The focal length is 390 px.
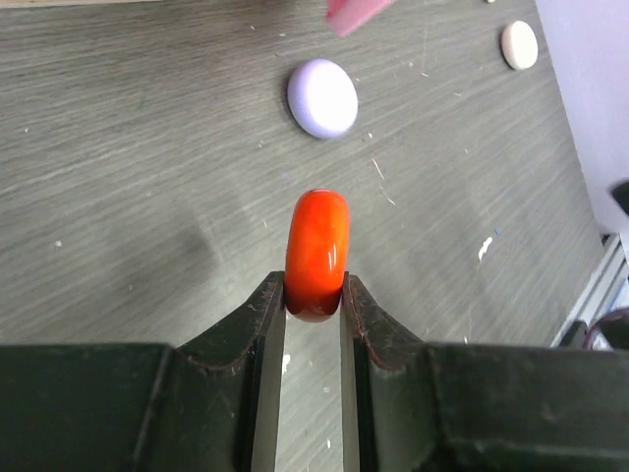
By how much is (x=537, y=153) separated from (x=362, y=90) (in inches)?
10.98

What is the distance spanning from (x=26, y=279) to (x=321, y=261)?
5.00 inches

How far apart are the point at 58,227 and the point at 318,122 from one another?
14.8 cm

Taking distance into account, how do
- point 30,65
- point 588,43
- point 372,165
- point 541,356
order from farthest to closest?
point 588,43 > point 372,165 > point 30,65 > point 541,356

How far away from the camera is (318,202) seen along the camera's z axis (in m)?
0.130

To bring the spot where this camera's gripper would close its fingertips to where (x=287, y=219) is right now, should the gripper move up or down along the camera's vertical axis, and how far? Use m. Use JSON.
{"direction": "up", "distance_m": 0.028}

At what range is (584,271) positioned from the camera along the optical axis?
1.635 feet

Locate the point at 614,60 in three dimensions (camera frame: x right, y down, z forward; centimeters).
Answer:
(38.3, -22.6, 48.8)

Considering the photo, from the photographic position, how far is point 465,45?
372 millimetres

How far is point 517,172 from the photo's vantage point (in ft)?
1.356

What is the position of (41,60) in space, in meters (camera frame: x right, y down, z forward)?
(-0.119, -0.077, 0.167)

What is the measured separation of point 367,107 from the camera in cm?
28.4

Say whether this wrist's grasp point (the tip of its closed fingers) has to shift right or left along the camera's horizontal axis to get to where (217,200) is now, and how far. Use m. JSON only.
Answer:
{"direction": "left", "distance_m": 0.050}

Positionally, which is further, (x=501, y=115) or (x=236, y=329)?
(x=501, y=115)

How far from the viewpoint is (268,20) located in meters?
0.239

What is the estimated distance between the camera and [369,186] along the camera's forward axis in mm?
278

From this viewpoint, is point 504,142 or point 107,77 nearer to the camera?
point 107,77

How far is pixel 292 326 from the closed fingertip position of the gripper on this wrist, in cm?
9.0

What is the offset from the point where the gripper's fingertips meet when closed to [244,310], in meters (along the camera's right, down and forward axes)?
(-0.017, 0.003, -0.046)

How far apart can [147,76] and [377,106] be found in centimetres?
16.5

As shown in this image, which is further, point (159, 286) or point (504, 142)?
point (504, 142)

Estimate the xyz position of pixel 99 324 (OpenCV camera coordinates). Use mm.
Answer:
(-96, 39, 171)

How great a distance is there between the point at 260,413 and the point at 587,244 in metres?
0.569

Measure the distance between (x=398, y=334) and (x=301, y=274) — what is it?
0.141 ft

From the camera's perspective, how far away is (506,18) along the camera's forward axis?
16.88 inches

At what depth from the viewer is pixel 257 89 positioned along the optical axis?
0.754ft

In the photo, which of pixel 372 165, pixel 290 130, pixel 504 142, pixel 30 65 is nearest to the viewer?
pixel 30 65
